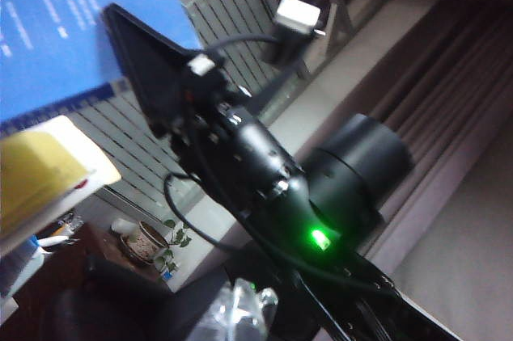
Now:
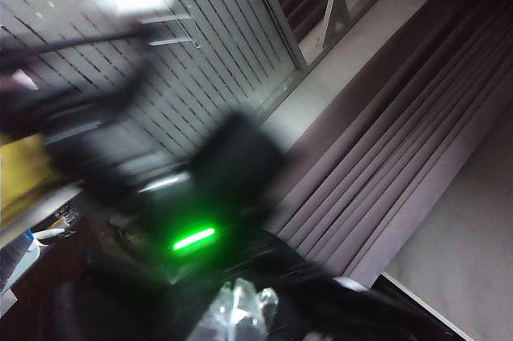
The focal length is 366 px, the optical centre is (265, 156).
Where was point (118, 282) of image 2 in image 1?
[119, 289]
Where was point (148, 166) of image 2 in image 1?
moved
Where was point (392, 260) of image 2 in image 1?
[396, 269]
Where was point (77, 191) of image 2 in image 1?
moved
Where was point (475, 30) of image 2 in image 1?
[477, 38]
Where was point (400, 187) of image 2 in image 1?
[403, 195]
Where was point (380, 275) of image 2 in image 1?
hidden
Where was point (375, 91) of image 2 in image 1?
[377, 99]
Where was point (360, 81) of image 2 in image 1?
[362, 89]
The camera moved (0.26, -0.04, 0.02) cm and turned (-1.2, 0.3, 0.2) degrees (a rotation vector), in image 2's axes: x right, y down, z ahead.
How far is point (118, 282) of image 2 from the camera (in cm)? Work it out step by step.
Match in image 1: (119, 289)
Lens distortion: small
Corrected for the turn = (119, 289) rotated by (1.2, -0.3, -0.2) degrees = (118, 281)
Shift in y = 281 - 282 = -1 px, too small to triangulate
Depth: about 138.5 cm
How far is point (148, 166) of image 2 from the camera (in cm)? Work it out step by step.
Match in image 1: it moved, so can't triangulate
Depth: about 22.2 cm
